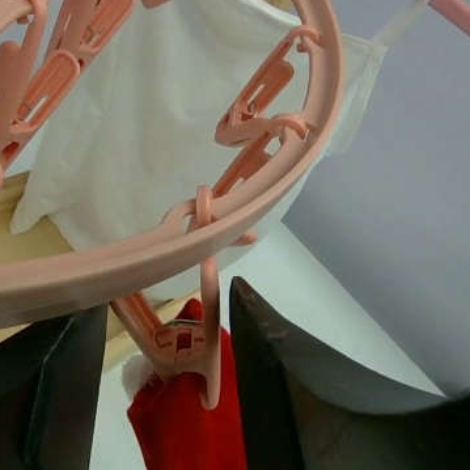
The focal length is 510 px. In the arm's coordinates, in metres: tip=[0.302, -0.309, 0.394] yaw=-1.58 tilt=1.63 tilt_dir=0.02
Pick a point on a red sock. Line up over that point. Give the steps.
Red sock: pixel (193, 445)
Spot straight below the gripper: (163, 290)
Offset right in the image: about 0.014 m
Offset up in the image: about -0.039 m
Image right, in the arm's axes = (cos(yaw), sin(yaw)) = (cos(-1.58), sin(-1.58)) = (-0.009, -1.000)
Image up, in the arm's axes = (-sin(yaw), cos(yaw)) = (1.000, -0.009)
Move = offset right * image right + offset up * image up = 0.014 * (-0.009, -1.000) + (-0.039) * (1.000, -0.009) = (-0.039, -0.014) m
New position = tip + move = (0.302, -0.309) + (-0.039, -0.014) = (0.263, -0.323) m
Length of the move = sqrt((-0.039)^2 + (-0.014)^2) = 0.041 m
Lined up to begin with (within 0.02 m)? 0.041 >= 0.02, so no
